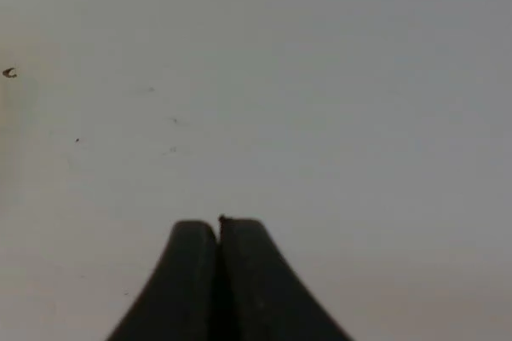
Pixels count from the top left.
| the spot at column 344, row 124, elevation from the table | 0 centimeters |
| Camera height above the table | 24 centimeters |
